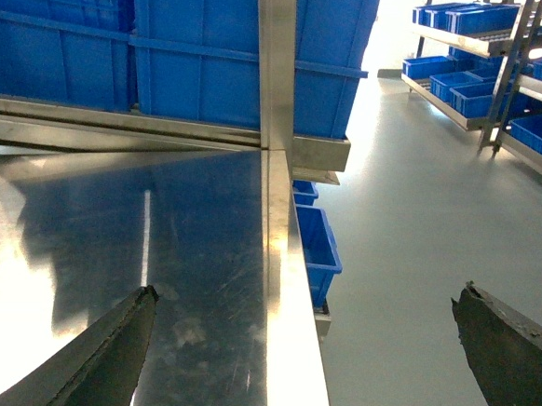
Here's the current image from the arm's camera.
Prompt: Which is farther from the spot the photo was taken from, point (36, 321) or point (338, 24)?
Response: point (338, 24)

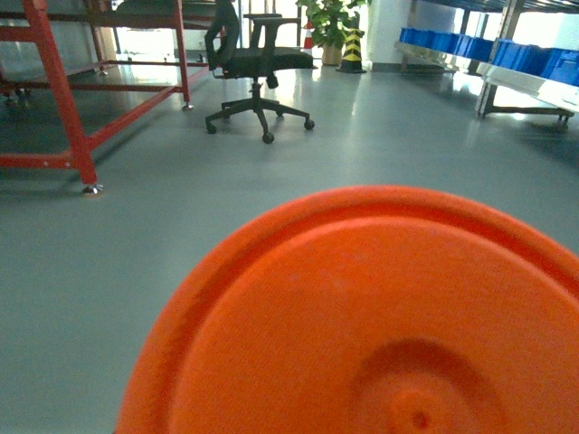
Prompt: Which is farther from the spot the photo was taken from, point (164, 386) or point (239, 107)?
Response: point (239, 107)

